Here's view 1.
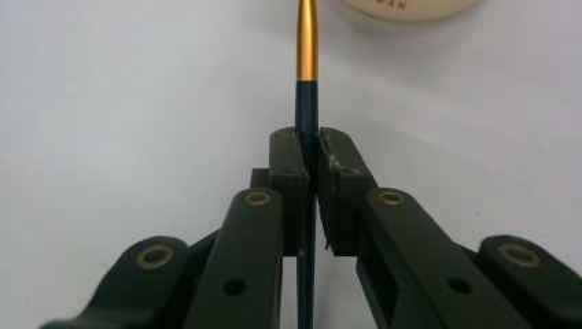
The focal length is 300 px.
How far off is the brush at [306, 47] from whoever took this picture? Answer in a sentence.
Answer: From the viewpoint of this photo, the brush at [306, 47] is 0.105 m away.
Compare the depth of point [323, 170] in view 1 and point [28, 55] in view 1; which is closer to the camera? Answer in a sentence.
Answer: Point [323, 170] in view 1 and point [28, 55] in view 1 differ in depth, and the closer of them is point [323, 170] in view 1.
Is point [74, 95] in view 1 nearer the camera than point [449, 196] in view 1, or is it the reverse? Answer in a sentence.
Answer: In the comparison between point [74, 95] in view 1 and point [449, 196] in view 1, the closer to the camera is point [449, 196] in view 1.
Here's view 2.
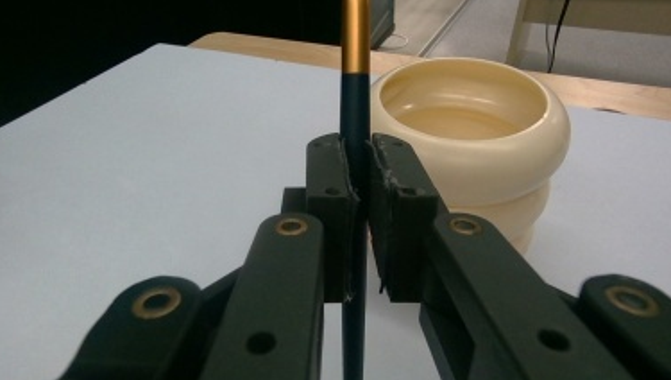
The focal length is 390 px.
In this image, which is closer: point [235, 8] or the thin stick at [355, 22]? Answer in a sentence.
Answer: Comparing point [235, 8] with the thin stick at [355, 22], the nearer to the camera is the thin stick at [355, 22].
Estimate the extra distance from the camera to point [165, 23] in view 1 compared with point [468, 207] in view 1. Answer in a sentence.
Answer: The depth gap between point [468, 207] in view 1 and the farther point [165, 23] in view 1 is 0.036 m.
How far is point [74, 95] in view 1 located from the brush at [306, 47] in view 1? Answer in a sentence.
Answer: As the crow flies, point [74, 95] in view 1 to the brush at [306, 47] in view 1 is 0.135 m.
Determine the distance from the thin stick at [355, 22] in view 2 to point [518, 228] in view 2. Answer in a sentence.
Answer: The straight-line distance between the thin stick at [355, 22] in view 2 and point [518, 228] in view 2 is 0.135 m.
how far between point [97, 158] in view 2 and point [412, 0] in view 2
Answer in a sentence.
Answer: Between point [97, 158] in view 2 and point [412, 0] in view 2, the distance is 2.697 m.
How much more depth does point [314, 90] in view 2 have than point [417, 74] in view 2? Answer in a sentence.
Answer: Relative to the camera, point [314, 90] in view 2 is deeper than point [417, 74] in view 2 by 0.182 m.
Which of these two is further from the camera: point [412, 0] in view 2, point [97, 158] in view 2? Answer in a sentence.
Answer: Between point [412, 0] in view 2 and point [97, 158] in view 2, the object deeper in the scene is point [412, 0] in view 2.
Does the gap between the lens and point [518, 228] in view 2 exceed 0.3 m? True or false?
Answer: false
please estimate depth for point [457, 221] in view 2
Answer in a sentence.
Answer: The camera is separated from point [457, 221] in view 2 by 0.078 m.
